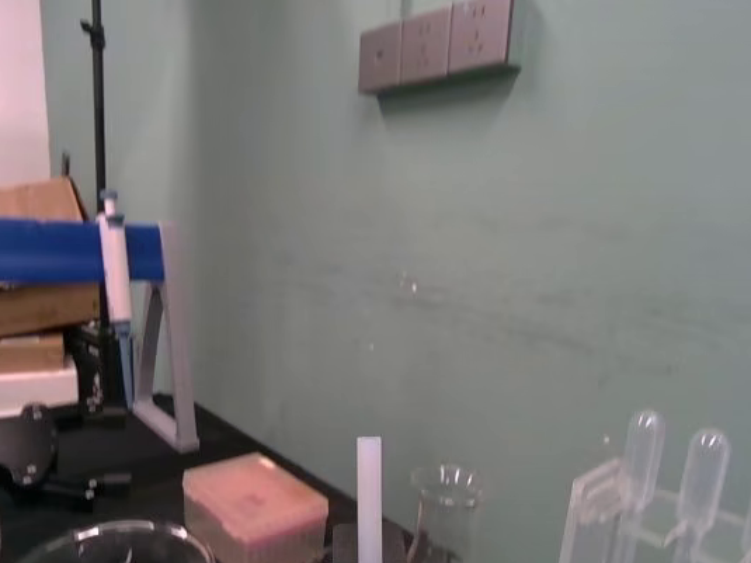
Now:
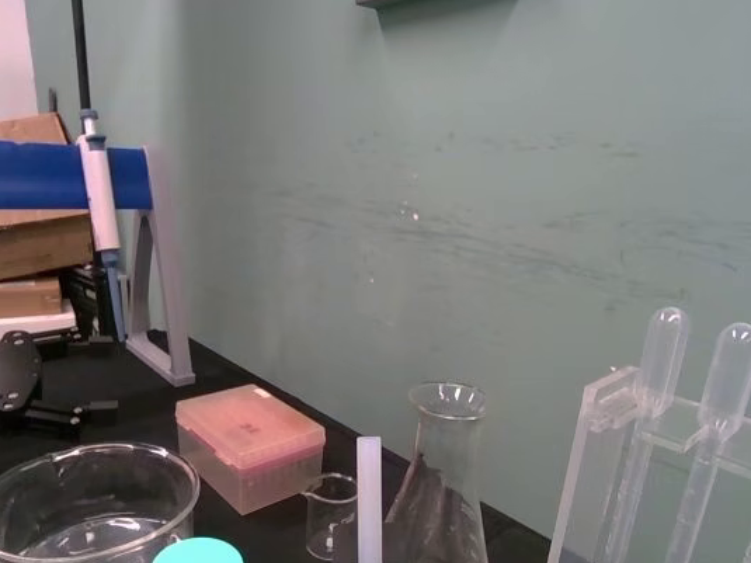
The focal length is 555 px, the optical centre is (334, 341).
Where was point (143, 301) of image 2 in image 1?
[150, 366]
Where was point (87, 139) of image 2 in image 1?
[107, 218]
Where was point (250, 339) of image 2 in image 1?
[251, 400]
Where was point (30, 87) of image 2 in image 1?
[44, 151]
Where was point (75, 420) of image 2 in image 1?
[89, 494]
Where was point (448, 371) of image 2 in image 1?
[446, 441]
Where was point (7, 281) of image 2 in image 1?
[12, 337]
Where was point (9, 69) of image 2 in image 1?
[25, 135]
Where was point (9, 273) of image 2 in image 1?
[14, 328]
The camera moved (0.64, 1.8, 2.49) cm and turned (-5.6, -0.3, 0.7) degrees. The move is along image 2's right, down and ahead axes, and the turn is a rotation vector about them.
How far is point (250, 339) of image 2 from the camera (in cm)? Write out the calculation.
Same point in image 1: (251, 400)
Lens distortion: small
With the camera's turn undone = (251, 400) rotated by (5.6, 0.3, -0.7) degrees = (255, 346)
Shift in y = 346 − 339 = 7 px, too small to triangulate
Depth ≈ 125.2 cm
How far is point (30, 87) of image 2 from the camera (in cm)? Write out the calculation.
Same point in image 1: (44, 151)
Lens distortion: small
With the camera's turn undone = (44, 151) rotated by (5.6, 0.3, -0.7) degrees = (34, 92)
Shift in y = 92 − 87 = 5 px, too small to triangulate
Depth ≈ 234.1 cm
